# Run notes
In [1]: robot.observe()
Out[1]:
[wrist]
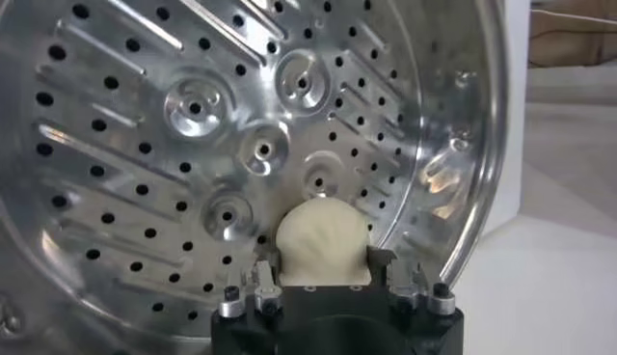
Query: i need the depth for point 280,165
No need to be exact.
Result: 22 centimeters
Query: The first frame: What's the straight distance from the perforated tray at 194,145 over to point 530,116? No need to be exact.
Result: 130 centimeters
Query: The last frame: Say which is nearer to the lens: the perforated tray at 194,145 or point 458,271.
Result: The perforated tray at 194,145
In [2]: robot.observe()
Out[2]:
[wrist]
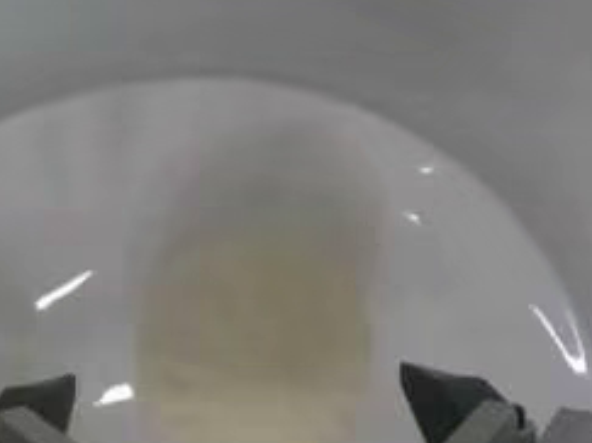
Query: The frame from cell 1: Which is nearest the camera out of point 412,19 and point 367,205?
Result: Point 412,19
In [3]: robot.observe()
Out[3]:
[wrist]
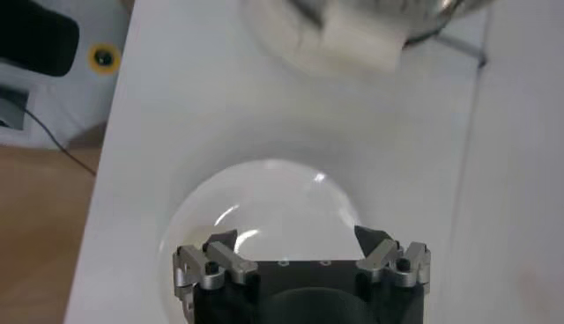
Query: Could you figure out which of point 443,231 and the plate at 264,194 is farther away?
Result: Point 443,231
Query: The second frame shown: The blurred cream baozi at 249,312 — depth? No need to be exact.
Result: 28 centimeters
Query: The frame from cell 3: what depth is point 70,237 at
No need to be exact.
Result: 104 centimeters
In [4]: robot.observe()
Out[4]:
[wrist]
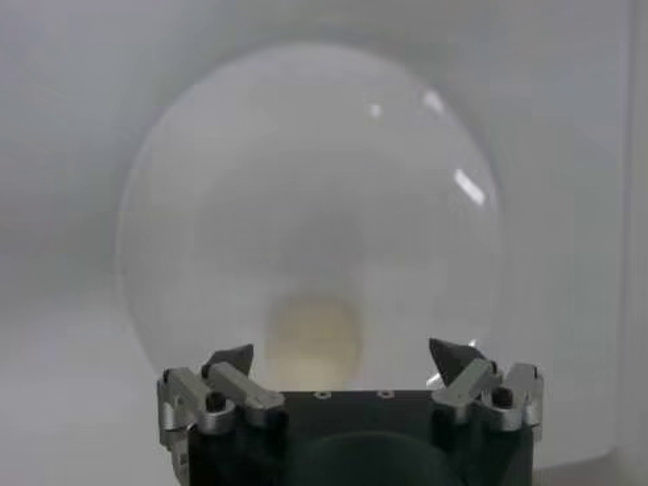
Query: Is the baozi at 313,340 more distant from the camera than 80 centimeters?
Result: No
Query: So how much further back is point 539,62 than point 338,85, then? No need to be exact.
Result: 7 centimeters
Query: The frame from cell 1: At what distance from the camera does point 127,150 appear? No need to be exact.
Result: 18 centimeters
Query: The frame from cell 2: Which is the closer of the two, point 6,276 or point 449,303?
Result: Point 6,276
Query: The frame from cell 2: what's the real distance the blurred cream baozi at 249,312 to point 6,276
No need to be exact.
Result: 8 centimeters
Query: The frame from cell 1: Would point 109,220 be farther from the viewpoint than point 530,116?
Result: No
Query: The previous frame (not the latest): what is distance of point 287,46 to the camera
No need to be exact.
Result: 39 centimeters
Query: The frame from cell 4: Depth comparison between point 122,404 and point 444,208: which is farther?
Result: Point 444,208
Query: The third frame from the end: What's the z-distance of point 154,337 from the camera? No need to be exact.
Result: 27 centimeters
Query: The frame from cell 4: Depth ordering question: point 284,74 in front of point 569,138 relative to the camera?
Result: Yes
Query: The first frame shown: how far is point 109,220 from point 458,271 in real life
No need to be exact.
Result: 25 centimeters
